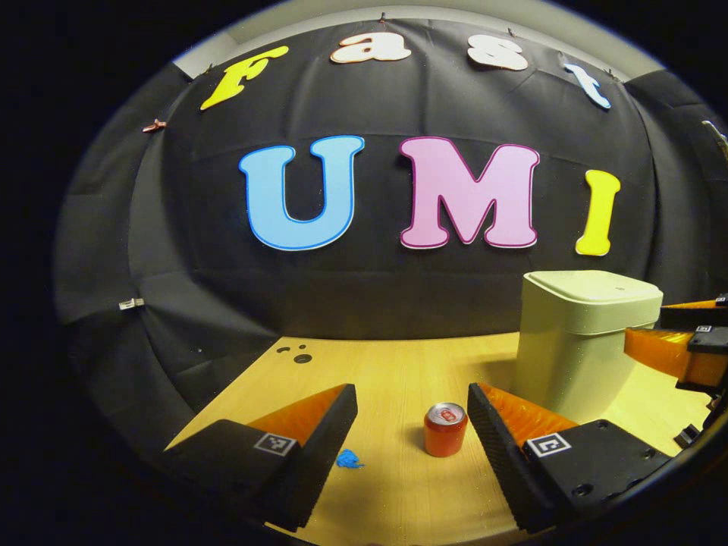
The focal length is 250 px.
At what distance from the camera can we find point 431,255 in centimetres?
59.3

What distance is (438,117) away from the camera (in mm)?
477

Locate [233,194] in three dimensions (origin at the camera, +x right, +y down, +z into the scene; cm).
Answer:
(-38.2, -25.2, 59.3)

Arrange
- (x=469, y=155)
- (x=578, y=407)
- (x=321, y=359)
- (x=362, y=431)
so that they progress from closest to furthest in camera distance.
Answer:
(x=578, y=407) < (x=362, y=431) < (x=469, y=155) < (x=321, y=359)

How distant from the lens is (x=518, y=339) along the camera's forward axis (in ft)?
1.97

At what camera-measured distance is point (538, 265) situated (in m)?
0.55

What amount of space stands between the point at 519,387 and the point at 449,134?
673 millimetres

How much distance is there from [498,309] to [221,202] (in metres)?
0.89

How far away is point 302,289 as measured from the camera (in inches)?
26.32

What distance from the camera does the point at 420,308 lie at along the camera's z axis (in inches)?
25.46

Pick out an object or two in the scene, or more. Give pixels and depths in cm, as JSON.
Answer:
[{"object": "red pop can", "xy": [445, 428], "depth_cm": 24.0}, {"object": "bin", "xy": [582, 341], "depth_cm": 19.0}, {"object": "wooden desktop", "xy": [392, 371], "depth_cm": 54.7}, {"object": "small blue crumpled paper", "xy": [349, 459], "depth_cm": 28.2}]

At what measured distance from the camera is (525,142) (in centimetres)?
44.9

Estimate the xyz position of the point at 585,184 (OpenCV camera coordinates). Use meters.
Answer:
(0.601, -0.302, 0.426)

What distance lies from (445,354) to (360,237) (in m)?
0.42

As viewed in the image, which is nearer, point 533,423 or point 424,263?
point 533,423

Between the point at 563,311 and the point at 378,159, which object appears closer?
the point at 563,311

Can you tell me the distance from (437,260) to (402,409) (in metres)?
0.41

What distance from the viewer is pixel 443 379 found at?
486 millimetres
